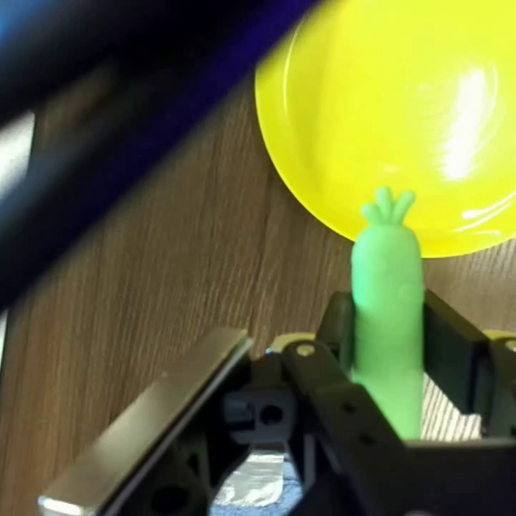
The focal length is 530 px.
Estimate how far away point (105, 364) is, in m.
0.33
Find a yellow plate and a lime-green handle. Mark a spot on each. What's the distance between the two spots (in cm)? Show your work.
Yellow plate: at (455, 136), depth ≈ 29.2 cm
Lime-green handle: at (388, 286), depth ≈ 14.7 cm
Difference in the image plane ≈ 9.8 cm
Depth difference = 29.2 - 14.7 = 14.5 cm
Distance = √(difference in the image plane² + depth difference²) = √(9.8² + 14.5²) = 17.5 cm
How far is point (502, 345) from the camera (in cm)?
12.8
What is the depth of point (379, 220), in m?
0.15
